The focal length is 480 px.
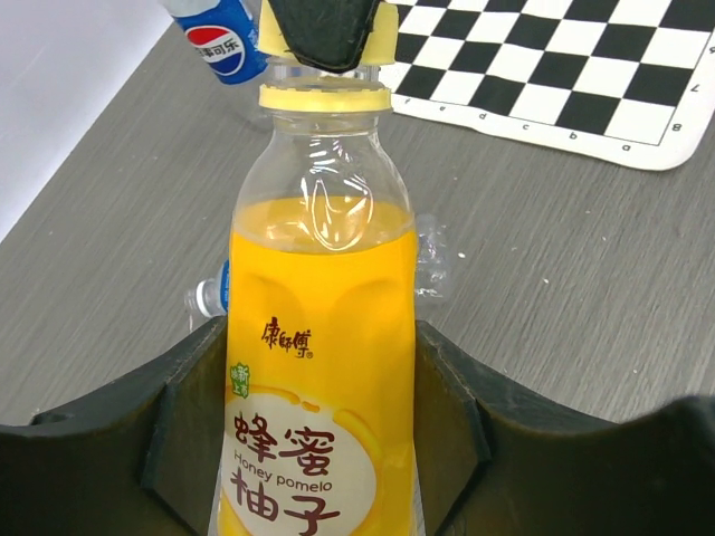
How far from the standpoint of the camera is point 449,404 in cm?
9.3

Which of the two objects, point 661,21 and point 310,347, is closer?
point 310,347

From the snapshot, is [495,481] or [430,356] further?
[430,356]

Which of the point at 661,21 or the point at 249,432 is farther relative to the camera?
the point at 661,21

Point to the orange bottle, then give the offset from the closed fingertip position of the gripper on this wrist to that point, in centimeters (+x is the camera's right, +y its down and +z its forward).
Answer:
(321, 336), offset (0.5, -0.3, -3.8)

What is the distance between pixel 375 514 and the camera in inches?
5.16

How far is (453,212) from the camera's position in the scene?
391mm

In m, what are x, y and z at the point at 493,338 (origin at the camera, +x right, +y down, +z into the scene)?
(0.093, 0.049, 0.341)

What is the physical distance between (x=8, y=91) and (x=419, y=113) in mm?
475

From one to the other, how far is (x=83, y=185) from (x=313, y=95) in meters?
0.56

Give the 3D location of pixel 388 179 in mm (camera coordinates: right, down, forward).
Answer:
(7, -21, 114)

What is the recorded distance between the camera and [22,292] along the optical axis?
1.683 feet

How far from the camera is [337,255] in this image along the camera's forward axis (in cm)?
10.7

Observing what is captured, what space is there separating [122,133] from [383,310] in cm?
57.5

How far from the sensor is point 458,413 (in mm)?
87

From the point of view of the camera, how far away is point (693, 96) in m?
0.37

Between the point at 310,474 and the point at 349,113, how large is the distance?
88 millimetres

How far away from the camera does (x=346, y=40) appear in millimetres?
91
